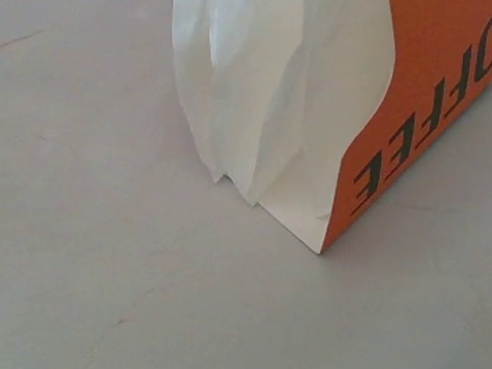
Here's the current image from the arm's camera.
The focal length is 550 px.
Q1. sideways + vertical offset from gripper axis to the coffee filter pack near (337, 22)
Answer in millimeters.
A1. 25 to the right, then 40 up

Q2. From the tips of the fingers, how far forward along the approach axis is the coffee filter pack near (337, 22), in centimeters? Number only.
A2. 6.1

